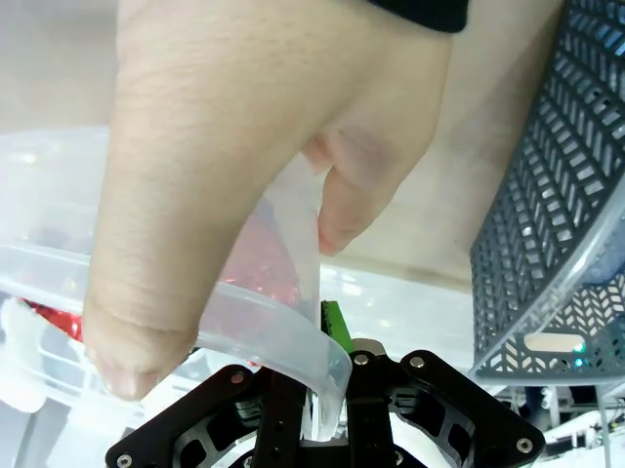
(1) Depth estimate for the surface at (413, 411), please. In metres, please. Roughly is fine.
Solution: 0.11 m
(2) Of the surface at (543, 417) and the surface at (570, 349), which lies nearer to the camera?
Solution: The surface at (570, 349)
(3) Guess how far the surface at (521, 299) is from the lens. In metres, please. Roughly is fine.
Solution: 0.20 m
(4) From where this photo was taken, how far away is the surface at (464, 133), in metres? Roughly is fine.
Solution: 0.24 m
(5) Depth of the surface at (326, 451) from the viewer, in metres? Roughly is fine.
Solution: 0.08 m
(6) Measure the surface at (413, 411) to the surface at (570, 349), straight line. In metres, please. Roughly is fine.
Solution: 0.28 m
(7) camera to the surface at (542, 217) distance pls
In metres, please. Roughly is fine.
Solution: 0.18 m
